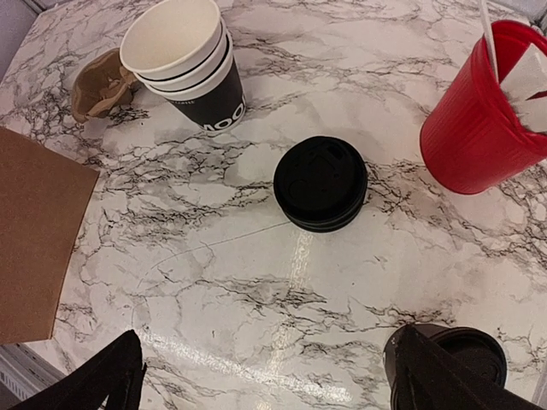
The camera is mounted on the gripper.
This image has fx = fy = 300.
What's the sideways correction so the jaws line up with the lid seen at (320, 179)? -> 2 in right
Advance the TCP 10 in along its approach direction: would it remain short of the red cup? -> nope
to point at the red cup how must the gripper move in left right and up down -> 6 in right, then 2 in up
Along the direction of approach, how far does the lid seen at (320, 179) lie ahead of the tips? -> 7 in
